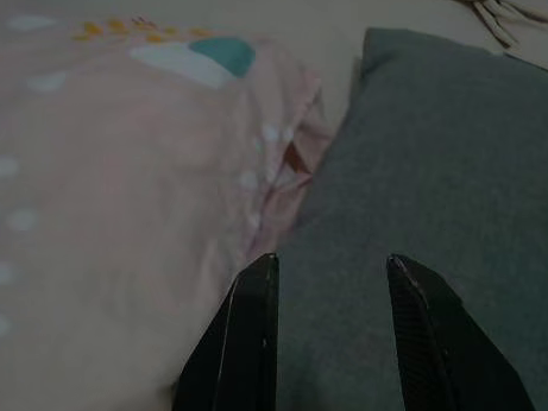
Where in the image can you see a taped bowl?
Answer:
not in view
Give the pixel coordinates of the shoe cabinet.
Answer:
not in view
